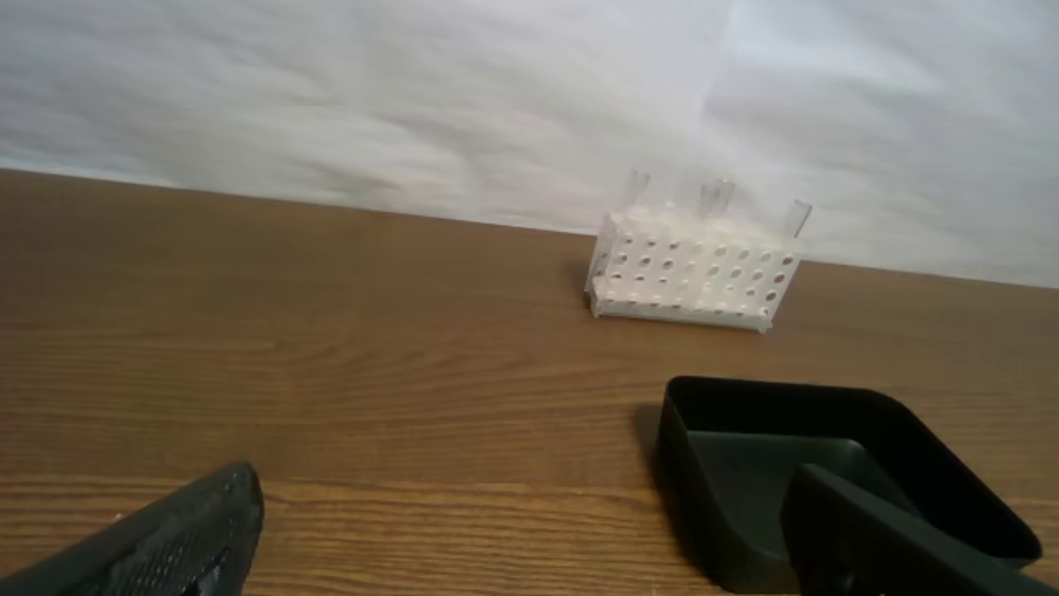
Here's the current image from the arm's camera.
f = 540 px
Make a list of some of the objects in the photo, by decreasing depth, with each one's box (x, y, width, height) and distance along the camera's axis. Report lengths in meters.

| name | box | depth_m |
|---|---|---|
| white perforated basket | [586, 205, 215, 128] | 0.475 |
| black plastic tray | [659, 377, 382, 216] | 0.369 |

